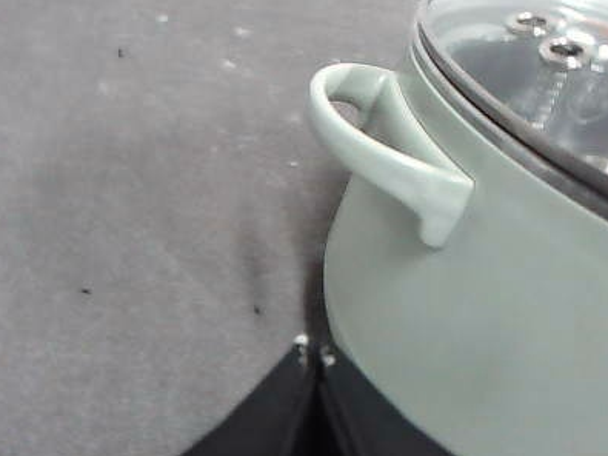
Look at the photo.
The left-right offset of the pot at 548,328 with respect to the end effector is 6 centimeters right.
